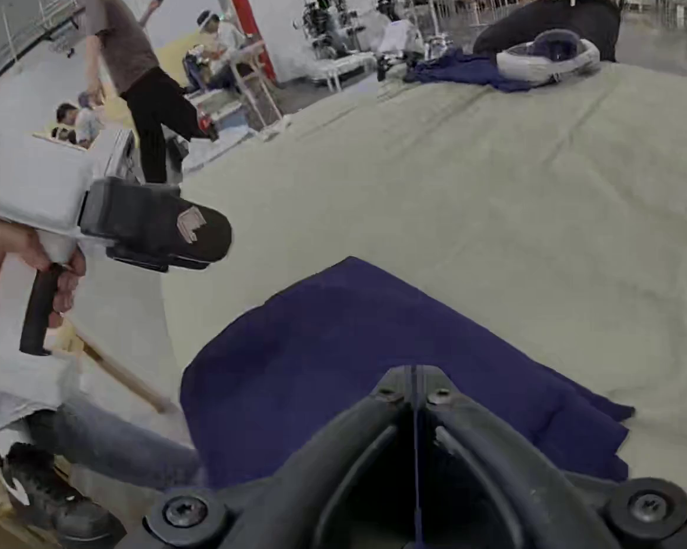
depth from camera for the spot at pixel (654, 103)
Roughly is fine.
37 cm.

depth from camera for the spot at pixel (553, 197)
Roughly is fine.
33 cm.

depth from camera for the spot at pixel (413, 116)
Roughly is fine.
63 cm.

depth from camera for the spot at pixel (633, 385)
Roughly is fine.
17 cm.

